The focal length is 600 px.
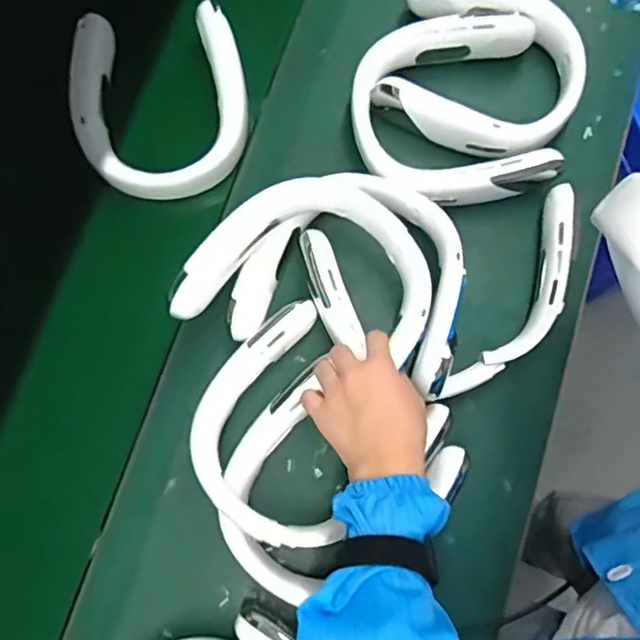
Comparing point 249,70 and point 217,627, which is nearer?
point 217,627

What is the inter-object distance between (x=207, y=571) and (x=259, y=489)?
0.089m

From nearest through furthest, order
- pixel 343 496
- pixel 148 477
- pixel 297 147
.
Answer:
pixel 343 496, pixel 148 477, pixel 297 147

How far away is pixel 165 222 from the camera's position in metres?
0.665

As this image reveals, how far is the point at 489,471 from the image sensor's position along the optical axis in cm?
57.6

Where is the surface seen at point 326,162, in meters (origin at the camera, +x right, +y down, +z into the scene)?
(0.008, -0.169, 0.649)

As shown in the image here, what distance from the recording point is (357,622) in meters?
0.338

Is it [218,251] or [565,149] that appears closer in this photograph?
[218,251]

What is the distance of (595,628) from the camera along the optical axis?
44.1 centimetres

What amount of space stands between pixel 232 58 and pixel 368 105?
0.155 m

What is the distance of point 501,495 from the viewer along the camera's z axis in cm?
57.1

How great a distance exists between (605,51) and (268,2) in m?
0.380

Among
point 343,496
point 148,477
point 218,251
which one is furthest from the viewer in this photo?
point 148,477

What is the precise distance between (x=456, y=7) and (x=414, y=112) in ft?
0.444

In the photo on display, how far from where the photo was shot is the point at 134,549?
1.880ft

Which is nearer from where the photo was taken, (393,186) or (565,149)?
(393,186)

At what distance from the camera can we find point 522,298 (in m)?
0.621

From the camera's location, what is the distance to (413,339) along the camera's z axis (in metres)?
0.531

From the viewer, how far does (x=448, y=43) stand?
638 millimetres

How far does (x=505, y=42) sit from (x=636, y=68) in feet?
0.519

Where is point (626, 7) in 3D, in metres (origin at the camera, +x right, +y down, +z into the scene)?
(0.351, -0.357, 0.681)

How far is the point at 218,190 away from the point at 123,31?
400 mm

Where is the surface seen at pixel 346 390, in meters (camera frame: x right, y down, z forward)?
(0.021, 0.055, 0.459)
